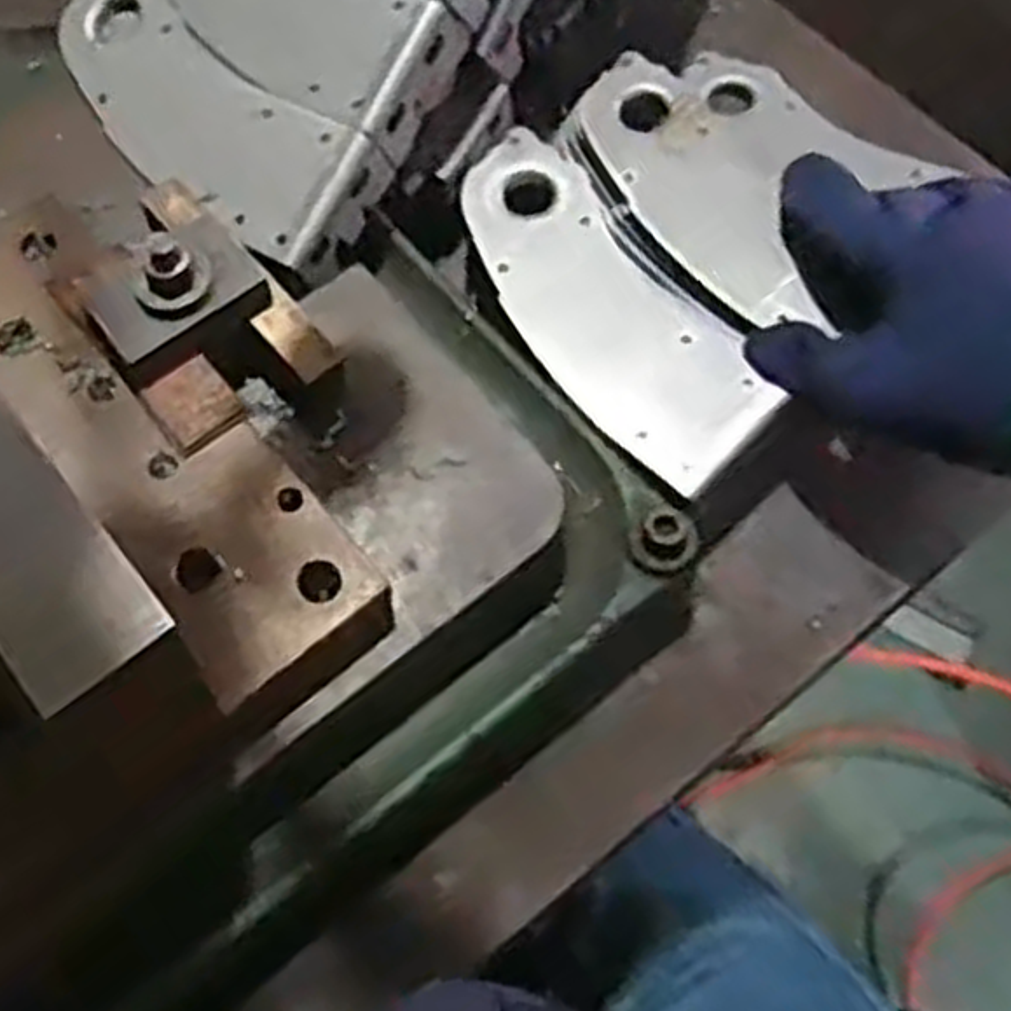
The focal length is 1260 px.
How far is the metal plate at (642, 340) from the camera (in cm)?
52.8
